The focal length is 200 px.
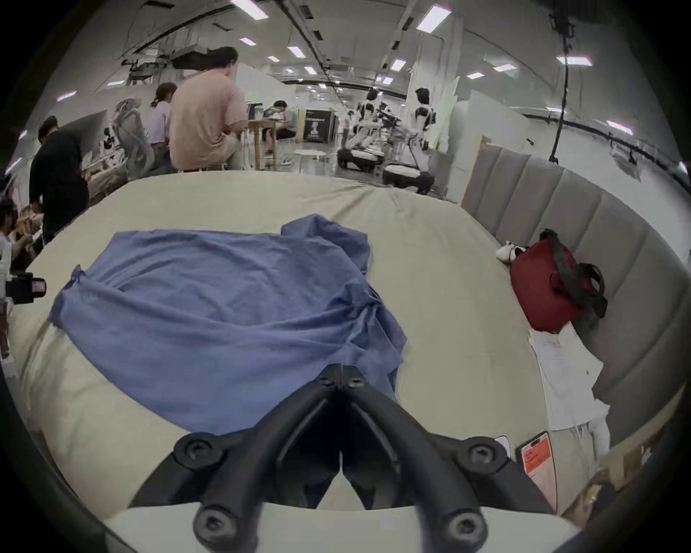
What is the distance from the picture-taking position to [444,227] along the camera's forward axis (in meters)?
0.59

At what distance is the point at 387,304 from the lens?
302 mm

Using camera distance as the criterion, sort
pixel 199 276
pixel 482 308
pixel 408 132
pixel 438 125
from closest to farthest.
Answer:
pixel 199 276 → pixel 482 308 → pixel 408 132 → pixel 438 125

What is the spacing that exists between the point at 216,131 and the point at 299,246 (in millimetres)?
1318

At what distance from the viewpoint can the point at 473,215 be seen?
760 millimetres

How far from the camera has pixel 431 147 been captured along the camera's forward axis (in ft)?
7.86

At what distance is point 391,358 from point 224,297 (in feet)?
0.76

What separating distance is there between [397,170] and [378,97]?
1674 mm

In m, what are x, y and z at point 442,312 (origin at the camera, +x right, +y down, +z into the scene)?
(0.158, 0.058, 0.306)

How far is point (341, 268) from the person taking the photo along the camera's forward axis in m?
0.30

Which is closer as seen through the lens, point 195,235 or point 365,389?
point 365,389

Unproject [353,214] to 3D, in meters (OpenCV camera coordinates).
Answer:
(0.021, -0.168, 0.537)

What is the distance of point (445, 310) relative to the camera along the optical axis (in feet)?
1.02

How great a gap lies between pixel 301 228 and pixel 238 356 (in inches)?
9.53

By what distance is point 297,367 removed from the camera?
199mm

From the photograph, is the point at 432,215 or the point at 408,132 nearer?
the point at 432,215

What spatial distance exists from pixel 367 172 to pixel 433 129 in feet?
4.49

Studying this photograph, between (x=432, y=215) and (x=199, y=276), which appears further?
(x=432, y=215)

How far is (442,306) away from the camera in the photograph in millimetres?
317

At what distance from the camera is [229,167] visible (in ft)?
4.46

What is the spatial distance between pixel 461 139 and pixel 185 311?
3.20 metres

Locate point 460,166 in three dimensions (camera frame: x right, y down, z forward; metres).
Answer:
(1.590, -1.532, 2.285)

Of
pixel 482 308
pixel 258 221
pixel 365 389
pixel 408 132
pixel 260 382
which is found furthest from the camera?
pixel 408 132
